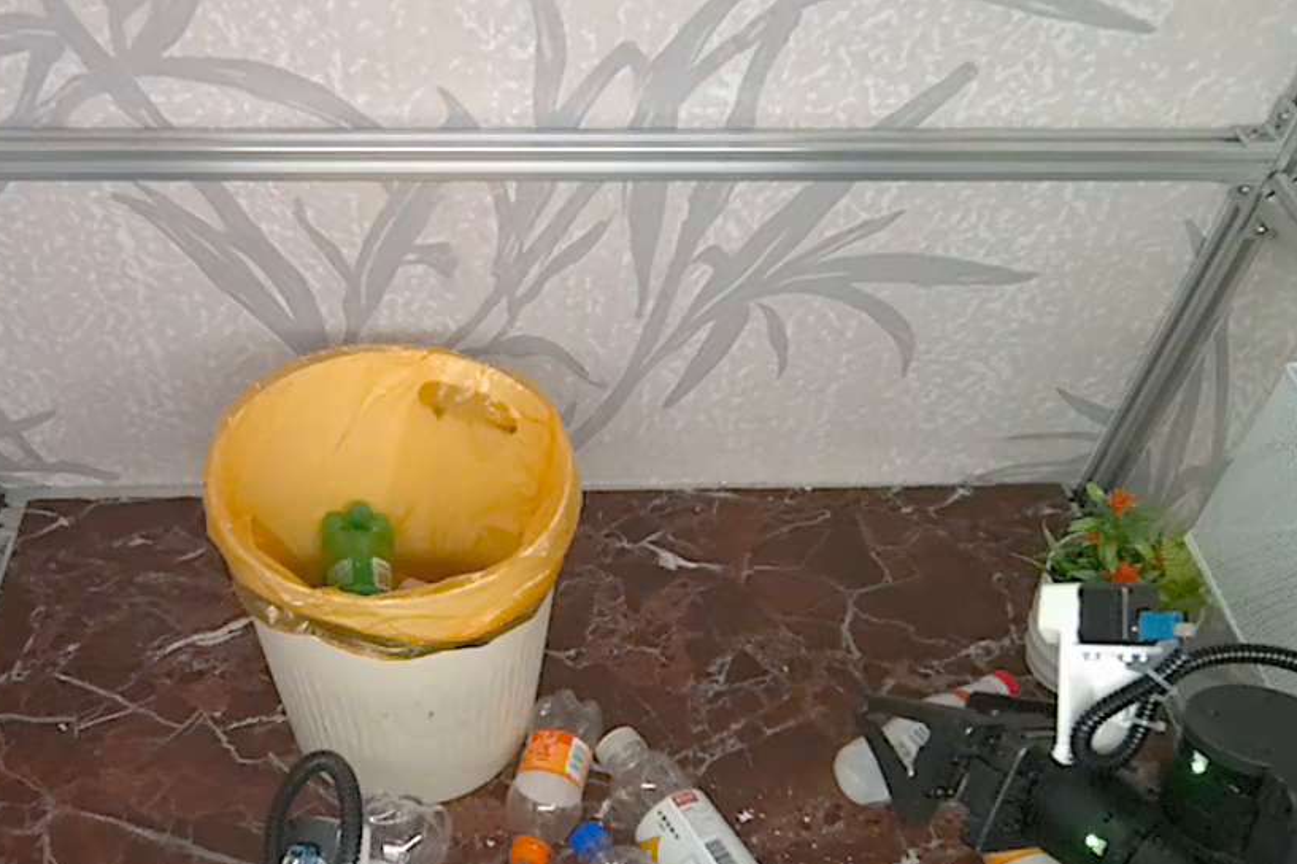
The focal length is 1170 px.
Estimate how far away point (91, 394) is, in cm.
117.0
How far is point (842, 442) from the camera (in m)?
1.235
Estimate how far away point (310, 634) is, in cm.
80.1
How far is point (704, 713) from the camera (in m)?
1.059
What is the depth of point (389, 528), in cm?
102.9
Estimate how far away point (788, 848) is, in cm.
97.3
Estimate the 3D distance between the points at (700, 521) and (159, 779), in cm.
59.3
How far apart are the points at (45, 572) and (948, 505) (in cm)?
93.1
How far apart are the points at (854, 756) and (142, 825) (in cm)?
60.0
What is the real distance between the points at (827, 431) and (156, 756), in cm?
74.5
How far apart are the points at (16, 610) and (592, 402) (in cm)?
60.8
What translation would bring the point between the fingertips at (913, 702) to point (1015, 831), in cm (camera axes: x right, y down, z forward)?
2.2, 5.8, -8.3
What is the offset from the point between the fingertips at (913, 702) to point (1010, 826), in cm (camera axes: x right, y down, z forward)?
1.7, 5.5, -8.8
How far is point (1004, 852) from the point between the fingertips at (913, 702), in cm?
10.6
